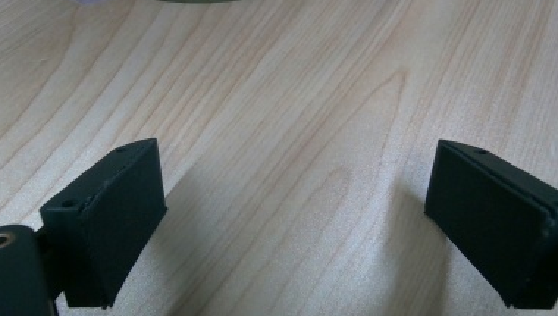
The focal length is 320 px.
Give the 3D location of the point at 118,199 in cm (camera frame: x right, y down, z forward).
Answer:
(-3.5, 0.9, 6.9)

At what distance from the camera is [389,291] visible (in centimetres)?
9.2

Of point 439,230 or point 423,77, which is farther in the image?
point 423,77

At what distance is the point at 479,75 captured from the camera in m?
0.125

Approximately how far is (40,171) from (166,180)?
43 millimetres

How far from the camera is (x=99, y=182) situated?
0.216 ft

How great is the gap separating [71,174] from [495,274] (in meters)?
0.123

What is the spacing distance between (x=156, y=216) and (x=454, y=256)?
88mm

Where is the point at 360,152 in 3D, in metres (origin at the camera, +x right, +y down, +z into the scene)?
(0.028, -0.002, 0.110)

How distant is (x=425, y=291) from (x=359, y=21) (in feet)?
0.348

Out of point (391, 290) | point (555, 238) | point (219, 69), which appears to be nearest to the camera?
point (555, 238)

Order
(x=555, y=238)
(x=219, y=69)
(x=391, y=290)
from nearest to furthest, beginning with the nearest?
(x=555, y=238) < (x=391, y=290) < (x=219, y=69)

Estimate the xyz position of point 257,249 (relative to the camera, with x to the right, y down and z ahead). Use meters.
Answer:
(-0.006, 0.027, 0.096)

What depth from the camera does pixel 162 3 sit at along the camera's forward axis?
0.448ft

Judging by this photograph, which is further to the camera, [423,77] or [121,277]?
[423,77]

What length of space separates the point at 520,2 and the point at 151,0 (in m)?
0.165

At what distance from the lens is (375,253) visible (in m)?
0.096

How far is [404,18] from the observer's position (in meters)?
0.137

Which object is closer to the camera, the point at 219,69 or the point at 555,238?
the point at 555,238

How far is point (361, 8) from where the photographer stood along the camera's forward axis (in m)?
0.139

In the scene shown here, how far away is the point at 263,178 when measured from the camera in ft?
0.344

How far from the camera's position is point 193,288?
91 mm
